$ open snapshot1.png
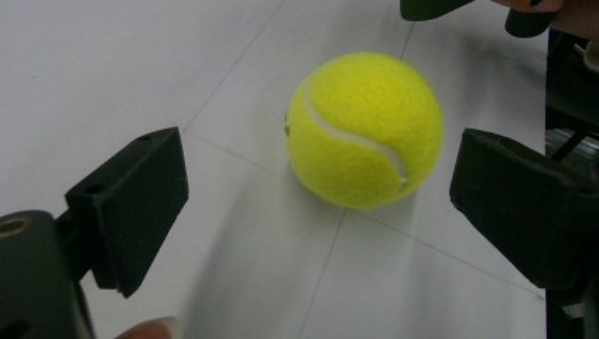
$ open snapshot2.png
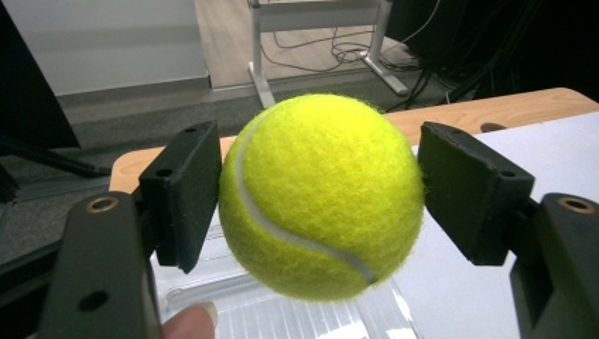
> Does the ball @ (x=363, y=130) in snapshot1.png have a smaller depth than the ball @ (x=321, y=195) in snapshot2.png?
no
